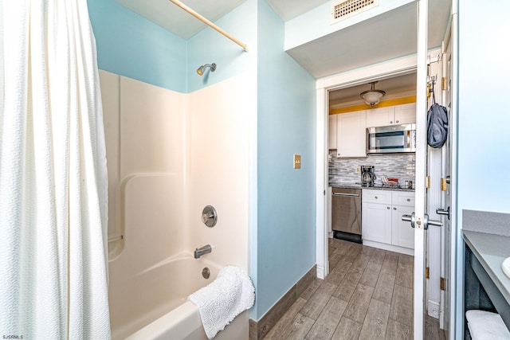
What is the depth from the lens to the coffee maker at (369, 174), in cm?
343.4
